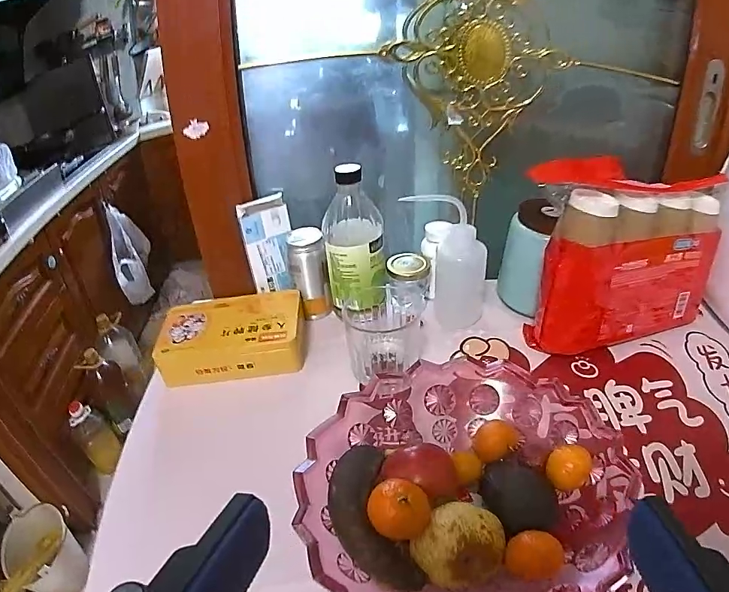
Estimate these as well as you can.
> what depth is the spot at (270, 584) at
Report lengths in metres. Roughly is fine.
0.32 m
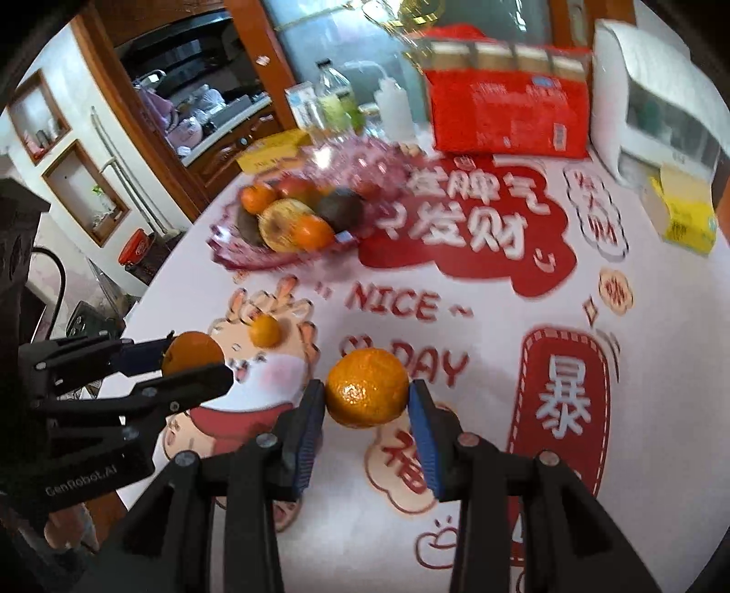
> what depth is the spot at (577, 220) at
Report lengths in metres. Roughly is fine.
0.27 m
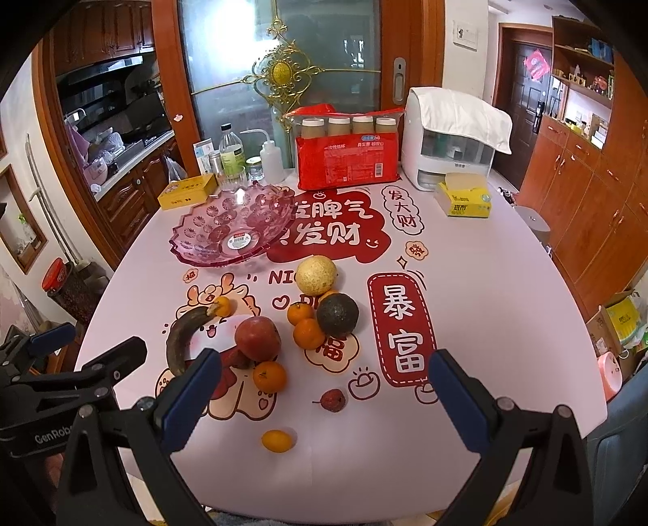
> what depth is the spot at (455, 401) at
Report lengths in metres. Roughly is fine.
0.08 m
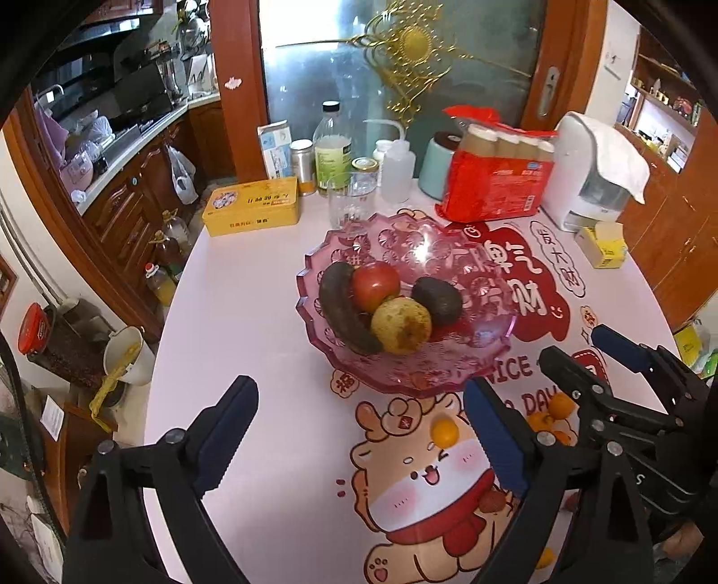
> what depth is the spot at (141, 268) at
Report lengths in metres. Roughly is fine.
1.04 m
